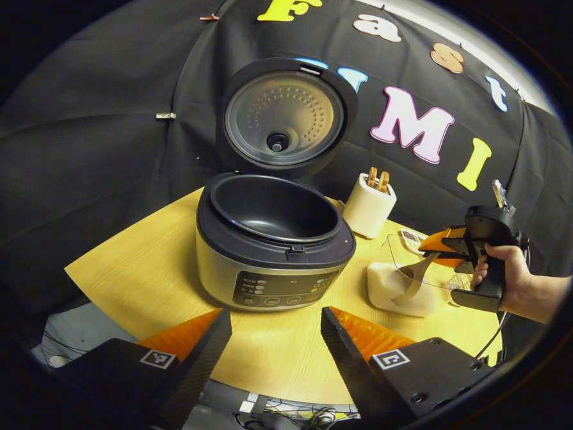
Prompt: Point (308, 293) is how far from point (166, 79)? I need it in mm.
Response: Roughly 1032mm in a straight line.

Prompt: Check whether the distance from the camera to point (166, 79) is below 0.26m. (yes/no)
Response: No.

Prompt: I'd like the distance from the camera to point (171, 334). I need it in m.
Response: I'd estimate 0.088m.

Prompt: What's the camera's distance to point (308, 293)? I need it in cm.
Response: It's about 25.1cm away.

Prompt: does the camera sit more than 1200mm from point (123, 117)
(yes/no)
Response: No.

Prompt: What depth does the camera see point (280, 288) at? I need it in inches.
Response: It's 8.9in away.

